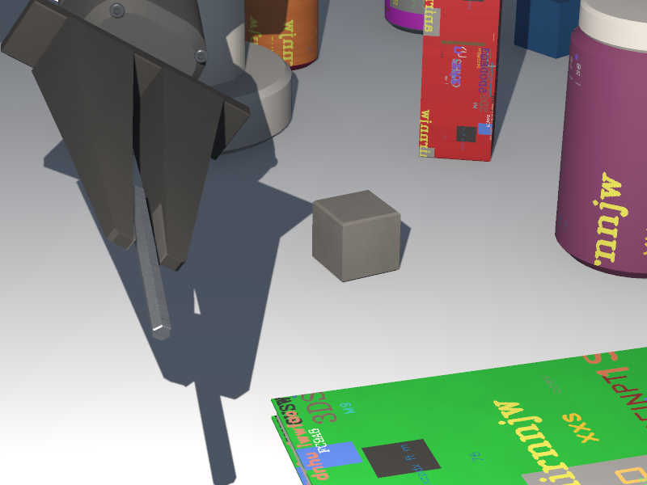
Do you think the surface at (x=45, y=177) or the cube located at (x=356, y=235) is closer to the camera?
A. the surface at (x=45, y=177)
B. the cube located at (x=356, y=235)
B
Do you think the surface at (x=280, y=115) or the surface at (x=616, y=84) is closer to the camera?
A. the surface at (x=280, y=115)
B. the surface at (x=616, y=84)
B
Do you think the surface at (x=307, y=50) or the surface at (x=385, y=242) is closer to the camera?
A. the surface at (x=385, y=242)
B. the surface at (x=307, y=50)
A
